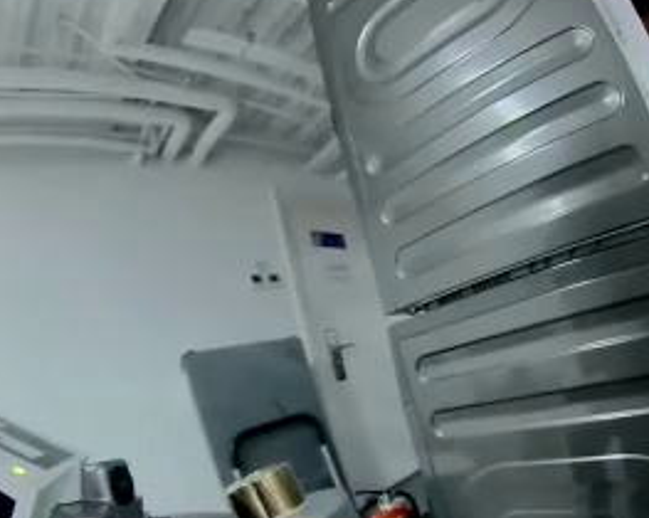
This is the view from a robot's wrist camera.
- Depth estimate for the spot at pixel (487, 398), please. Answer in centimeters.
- roughly 45.6cm
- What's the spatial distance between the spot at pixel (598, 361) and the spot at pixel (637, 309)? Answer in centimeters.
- roughly 7.8cm
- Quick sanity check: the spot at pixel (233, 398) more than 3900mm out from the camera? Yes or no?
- no
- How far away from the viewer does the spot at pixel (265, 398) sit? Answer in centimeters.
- roughly 169.3cm
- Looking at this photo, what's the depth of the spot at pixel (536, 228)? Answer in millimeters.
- roughly 427mm
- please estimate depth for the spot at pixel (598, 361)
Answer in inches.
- roughly 13.6in
